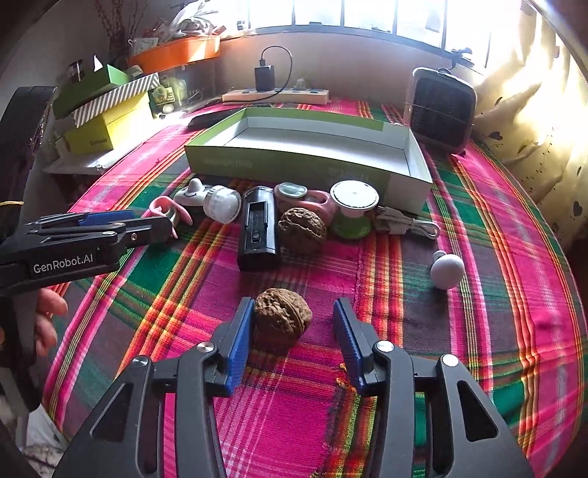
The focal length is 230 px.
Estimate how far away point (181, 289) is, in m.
0.14
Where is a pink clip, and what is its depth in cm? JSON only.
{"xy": [164, 206], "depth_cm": 17.2}
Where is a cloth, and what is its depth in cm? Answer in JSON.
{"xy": [280, 432], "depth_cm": 8.2}
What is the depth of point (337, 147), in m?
0.26
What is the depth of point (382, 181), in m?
0.17
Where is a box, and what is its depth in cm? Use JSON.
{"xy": [305, 161], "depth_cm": 17.9}
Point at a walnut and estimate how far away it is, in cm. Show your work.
Location: (301, 229)
Endpoints: (279, 220), (324, 241)
Span in pixels = sqrt((324 - 279)^2 + (241 - 220)^2) = 50 px
True span ≈ 3.1 cm
Depth = focal length * true span / span in pixels = 230 * 3.1 / 50 = 14.3 cm
